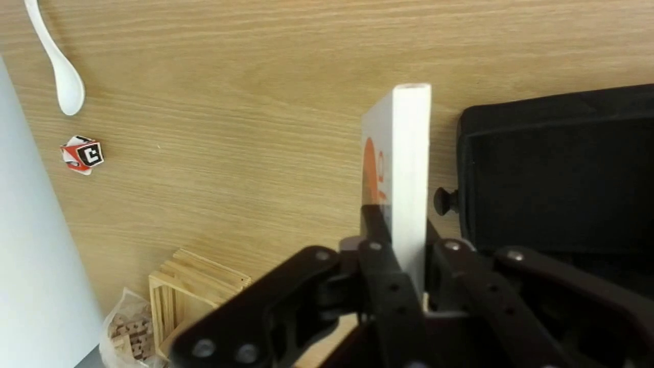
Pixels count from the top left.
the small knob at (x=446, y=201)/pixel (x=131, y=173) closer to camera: The small knob at (x=446, y=201).
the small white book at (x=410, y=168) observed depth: 136 mm.
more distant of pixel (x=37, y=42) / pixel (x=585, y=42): Pixel (x=37, y=42).
